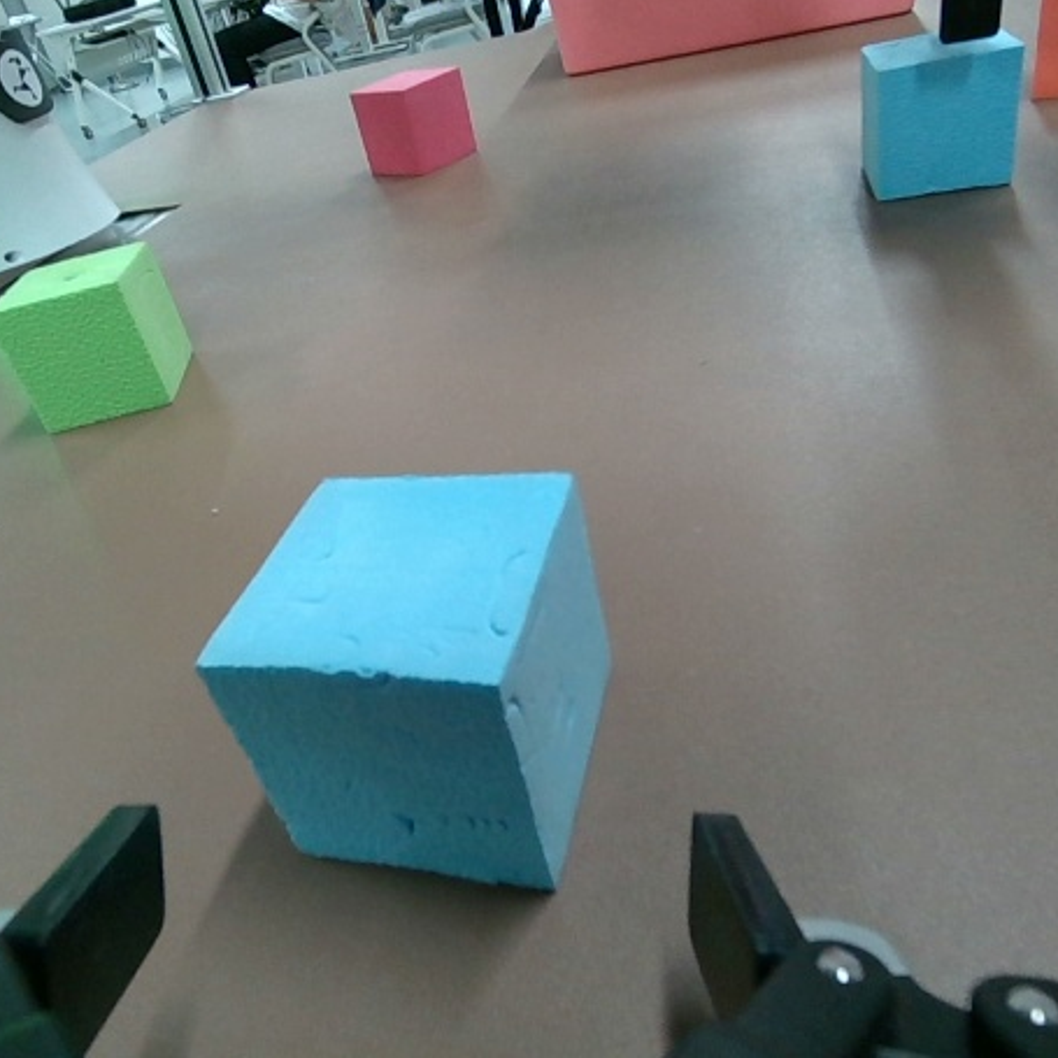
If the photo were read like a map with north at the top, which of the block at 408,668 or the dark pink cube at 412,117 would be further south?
the block
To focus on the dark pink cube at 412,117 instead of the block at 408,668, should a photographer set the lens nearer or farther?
farther
